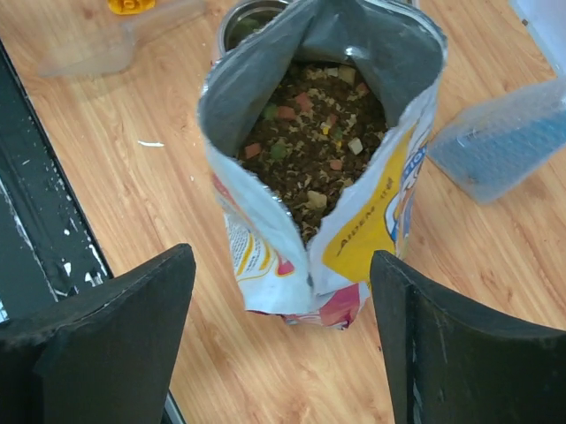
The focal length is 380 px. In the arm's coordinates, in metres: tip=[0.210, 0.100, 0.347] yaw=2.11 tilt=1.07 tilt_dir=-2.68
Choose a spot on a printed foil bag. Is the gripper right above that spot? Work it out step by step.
Printed foil bag: at (303, 284)
Going straight down, the gripper lands at: (265, 267)
Gap right in the picture ≈ 0.022 m
Gap up in the picture ≈ -0.012 m
Picture right, in the arm's axes = (cos(yaw), sin(yaw)) = (cos(2.11), sin(2.11)) = (-0.513, 0.858)
Picture up, in the arm's axes = (-sin(yaw), cos(yaw)) = (-0.858, -0.513)
Move = gap right * picture right + gap up * picture up = 0.022 * (-0.513, 0.858) + (-0.012) * (-0.858, -0.513) = (-0.001, 0.025) m
Target = tip + move = (0.210, 0.100) + (-0.001, 0.025) = (0.209, 0.125) m
Distance to move = sqrt((-0.001)^2 + 0.025^2) = 0.025 m
Lined up (within 0.02 m)? 0.025 >= 0.02, so no
